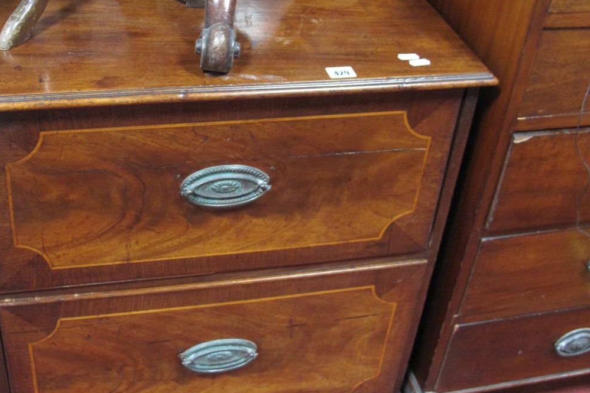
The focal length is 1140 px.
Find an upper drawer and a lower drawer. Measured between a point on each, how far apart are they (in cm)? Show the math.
Upper drawer: pixel (209, 195), depth ≈ 151.5 cm
Lower drawer: pixel (206, 356), depth ≈ 166.3 cm
Gap across the image ≈ 24.9 cm
Depth gap = 166.3 - 151.5 = 14.8 cm
Total distance = √(gap across the image² + depth gap²) = √(24.9² + 14.8²) = 29.0 cm
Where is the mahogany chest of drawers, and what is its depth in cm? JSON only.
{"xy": [200, 202], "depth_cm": 151.4}
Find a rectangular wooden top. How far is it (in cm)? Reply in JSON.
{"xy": [159, 31], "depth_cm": 154.6}
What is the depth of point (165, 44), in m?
1.519
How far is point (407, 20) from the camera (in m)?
1.625
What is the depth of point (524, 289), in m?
1.733
